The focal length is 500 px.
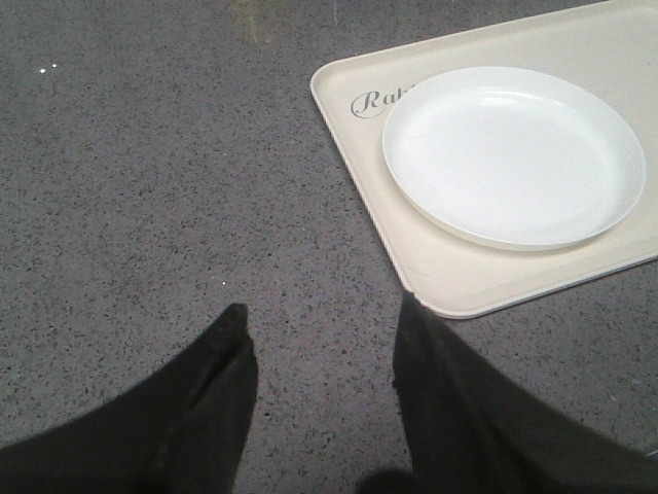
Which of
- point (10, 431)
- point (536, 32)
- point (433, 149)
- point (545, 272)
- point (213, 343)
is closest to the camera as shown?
point (213, 343)

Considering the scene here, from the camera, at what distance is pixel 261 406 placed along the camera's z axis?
0.280 meters

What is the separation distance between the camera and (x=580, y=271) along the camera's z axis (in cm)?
32.6

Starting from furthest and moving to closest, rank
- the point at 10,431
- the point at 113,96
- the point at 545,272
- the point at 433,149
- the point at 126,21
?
the point at 126,21, the point at 113,96, the point at 433,149, the point at 545,272, the point at 10,431

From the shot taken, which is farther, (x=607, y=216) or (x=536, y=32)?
(x=536, y=32)

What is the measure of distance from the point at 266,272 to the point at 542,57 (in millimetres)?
329

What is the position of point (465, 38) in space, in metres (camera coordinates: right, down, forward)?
(0.128, -0.175, 0.480)

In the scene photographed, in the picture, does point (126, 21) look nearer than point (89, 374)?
No

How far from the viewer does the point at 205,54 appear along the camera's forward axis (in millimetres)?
494

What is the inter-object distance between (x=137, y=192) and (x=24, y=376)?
5.72 inches

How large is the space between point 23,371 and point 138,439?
0.943ft

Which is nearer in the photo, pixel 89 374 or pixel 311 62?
pixel 89 374

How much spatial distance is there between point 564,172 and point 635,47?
190mm

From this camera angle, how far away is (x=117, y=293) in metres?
0.330

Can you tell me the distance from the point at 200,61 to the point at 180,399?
460 mm

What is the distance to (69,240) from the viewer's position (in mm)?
358

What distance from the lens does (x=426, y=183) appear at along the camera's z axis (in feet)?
1.230

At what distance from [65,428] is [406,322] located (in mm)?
74

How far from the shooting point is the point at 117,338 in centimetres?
31.1

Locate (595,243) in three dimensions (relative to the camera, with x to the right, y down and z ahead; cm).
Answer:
(17.8, 1.3, 33.9)

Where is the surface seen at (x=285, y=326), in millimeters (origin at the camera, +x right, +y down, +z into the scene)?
(-27, 63, 310)

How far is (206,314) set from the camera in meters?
0.318

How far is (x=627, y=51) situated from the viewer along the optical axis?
0.467 meters
